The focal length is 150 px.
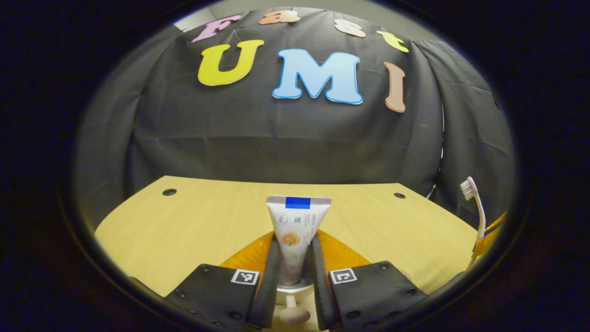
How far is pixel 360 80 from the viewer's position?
505 mm

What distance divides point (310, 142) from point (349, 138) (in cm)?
17.8

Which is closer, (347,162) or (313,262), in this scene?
(313,262)

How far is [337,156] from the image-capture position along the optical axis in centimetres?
62.6

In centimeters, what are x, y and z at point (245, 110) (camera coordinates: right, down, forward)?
(-20.0, -27.7, 54.1)

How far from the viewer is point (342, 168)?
25.25 inches

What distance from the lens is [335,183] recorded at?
2.170ft

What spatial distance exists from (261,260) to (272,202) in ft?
0.164

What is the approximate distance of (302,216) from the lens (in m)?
0.102

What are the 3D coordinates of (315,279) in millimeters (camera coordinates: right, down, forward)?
(13, 74, 63)

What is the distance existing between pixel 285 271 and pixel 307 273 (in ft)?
0.077

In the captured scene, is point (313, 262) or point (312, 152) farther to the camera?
point (312, 152)

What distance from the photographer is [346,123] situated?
0.598m

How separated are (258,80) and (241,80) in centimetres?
7.5

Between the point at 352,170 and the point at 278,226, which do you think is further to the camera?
the point at 352,170

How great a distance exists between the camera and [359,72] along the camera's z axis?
488mm

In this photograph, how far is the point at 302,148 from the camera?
1.990 ft

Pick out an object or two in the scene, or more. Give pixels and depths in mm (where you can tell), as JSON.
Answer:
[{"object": "toothbrush", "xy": [480, 215]}, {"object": "white cup", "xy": [290, 290]}, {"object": "toothpaste", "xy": [297, 230], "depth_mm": 103}]
